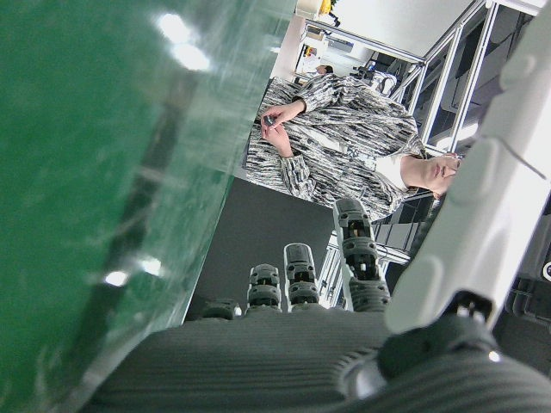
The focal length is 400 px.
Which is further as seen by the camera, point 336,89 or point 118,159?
point 336,89

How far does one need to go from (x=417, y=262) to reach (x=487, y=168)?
2.8 centimetres

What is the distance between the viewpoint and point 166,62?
0.113 meters

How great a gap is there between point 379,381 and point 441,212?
0.041m

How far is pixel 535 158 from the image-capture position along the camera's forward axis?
0.334 feet

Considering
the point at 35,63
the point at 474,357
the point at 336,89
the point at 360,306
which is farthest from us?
the point at 336,89

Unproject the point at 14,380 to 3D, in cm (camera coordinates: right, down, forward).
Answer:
(-5.4, 3.5, 8.2)

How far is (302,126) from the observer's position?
1.388m

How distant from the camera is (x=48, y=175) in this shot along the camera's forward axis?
0.066 m

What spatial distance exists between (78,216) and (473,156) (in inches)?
3.70

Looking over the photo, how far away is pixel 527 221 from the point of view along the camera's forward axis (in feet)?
0.294

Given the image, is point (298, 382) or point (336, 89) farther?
point (336, 89)

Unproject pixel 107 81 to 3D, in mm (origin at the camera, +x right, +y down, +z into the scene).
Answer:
(-32, -24, 74)

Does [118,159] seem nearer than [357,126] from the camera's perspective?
Yes

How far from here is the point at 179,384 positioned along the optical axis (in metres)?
0.088

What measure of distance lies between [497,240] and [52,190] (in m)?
0.089

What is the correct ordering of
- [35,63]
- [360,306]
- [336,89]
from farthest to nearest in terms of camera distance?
[336,89] → [360,306] → [35,63]

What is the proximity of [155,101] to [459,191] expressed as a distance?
0.082 metres

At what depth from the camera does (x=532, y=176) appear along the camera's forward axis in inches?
3.94

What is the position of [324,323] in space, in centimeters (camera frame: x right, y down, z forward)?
(1.2, 3.0, 10.4)

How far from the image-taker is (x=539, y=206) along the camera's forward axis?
0.097 m

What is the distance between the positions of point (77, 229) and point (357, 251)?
0.153 m

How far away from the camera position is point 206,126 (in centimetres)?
17.0
